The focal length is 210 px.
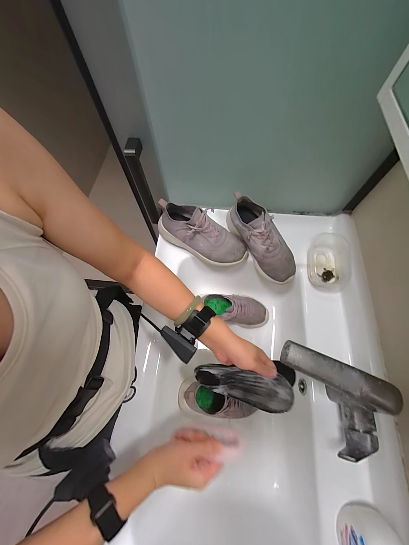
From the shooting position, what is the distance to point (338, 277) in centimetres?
50.9

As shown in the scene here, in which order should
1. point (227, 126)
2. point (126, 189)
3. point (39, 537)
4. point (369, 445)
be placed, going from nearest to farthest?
point (39, 537) < point (369, 445) < point (227, 126) < point (126, 189)

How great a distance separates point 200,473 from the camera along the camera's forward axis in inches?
11.74

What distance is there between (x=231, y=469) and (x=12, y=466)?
40.5cm

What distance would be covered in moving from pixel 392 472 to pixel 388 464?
0.033ft

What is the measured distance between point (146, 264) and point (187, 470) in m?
0.303

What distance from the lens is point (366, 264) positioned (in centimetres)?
55.6

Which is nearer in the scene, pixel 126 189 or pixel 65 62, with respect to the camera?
pixel 65 62

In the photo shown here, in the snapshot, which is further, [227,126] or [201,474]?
[227,126]

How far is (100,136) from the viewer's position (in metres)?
0.449

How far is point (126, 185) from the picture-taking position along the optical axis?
22.44 inches

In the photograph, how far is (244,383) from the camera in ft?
1.297

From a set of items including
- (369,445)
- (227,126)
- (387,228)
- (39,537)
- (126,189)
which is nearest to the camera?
(39,537)

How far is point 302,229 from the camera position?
0.601m

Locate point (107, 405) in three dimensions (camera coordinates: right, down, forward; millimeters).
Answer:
(-148, 202, 324)

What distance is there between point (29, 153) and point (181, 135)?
354 mm

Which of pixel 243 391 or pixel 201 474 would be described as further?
pixel 243 391

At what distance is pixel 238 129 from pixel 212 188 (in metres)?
0.256

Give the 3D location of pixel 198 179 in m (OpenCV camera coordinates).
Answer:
(-0.017, -0.279, 0.633)

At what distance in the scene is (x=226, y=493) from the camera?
431 mm

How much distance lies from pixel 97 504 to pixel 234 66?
0.534 meters

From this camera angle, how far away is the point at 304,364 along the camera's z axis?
287 millimetres

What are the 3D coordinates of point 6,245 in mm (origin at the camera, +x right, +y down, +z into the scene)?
(-161, -22, 173)
